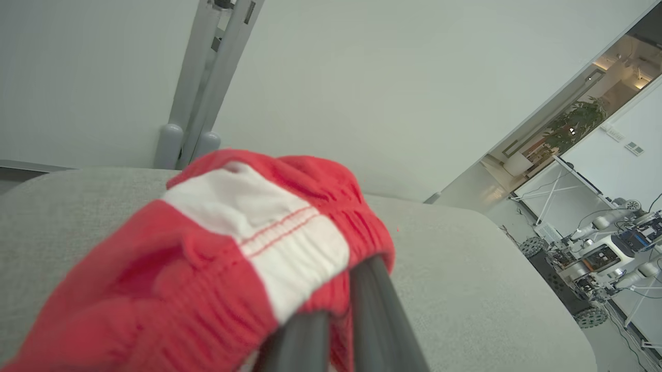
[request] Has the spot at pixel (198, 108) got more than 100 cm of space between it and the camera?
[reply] nope
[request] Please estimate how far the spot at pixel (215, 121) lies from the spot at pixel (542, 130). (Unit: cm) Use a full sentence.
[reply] A string stretched from the spot at pixel (215, 121) to the spot at pixel (542, 130) would measure 438.4 cm.
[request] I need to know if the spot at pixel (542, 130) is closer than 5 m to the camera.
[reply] yep
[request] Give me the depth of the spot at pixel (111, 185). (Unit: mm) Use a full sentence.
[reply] The z-distance from the camera to the spot at pixel (111, 185) is 222 mm.
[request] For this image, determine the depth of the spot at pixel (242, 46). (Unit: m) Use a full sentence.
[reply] Seen from the camera, the spot at pixel (242, 46) lies at a depth of 0.443 m.
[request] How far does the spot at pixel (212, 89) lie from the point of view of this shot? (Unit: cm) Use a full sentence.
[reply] The estimated depth of the spot at pixel (212, 89) from the camera is 48.2 cm.
